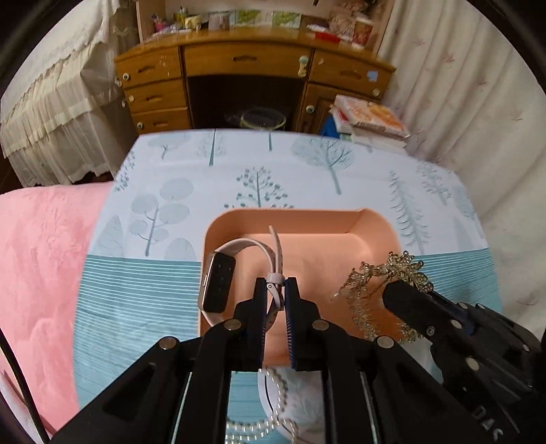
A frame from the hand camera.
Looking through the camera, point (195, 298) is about 18.3 centimeters away.
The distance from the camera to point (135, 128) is 90.0 centimeters.
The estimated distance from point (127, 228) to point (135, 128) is 108.3 centimeters.
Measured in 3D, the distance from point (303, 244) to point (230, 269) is 9.5 centimeters.
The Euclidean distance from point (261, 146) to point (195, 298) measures 21.9 centimeters.
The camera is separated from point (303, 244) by 21.6 centimeters.
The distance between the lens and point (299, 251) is 21.2 centimeters.
